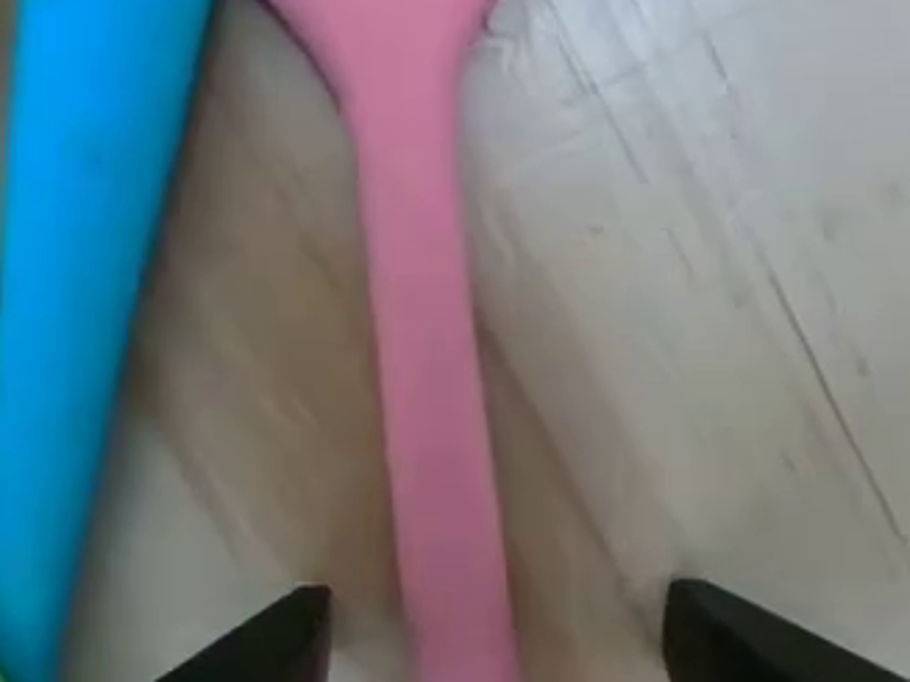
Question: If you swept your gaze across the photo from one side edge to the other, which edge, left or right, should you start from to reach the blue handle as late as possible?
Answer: right

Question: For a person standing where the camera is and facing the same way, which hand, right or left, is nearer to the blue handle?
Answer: left

